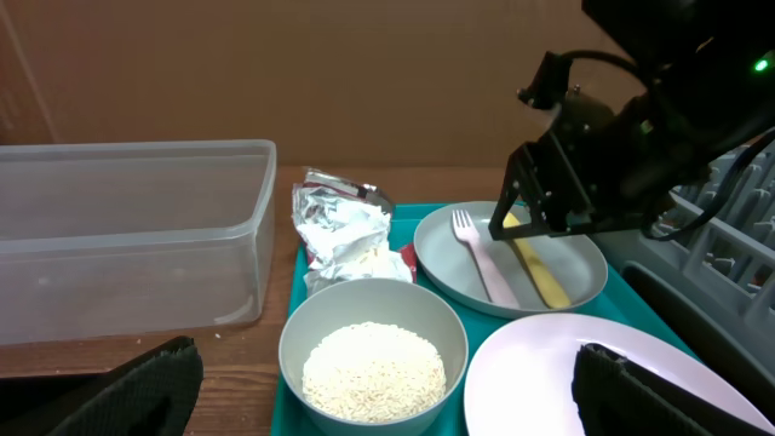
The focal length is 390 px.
In cm, how far is the foil wrapper from the fingertips along x, y and z, given camera axes x forward, y left, z up? Positive values mean it lies in that axis's positive direction from the fingertips.
(29.3, 4.5, 4.3)
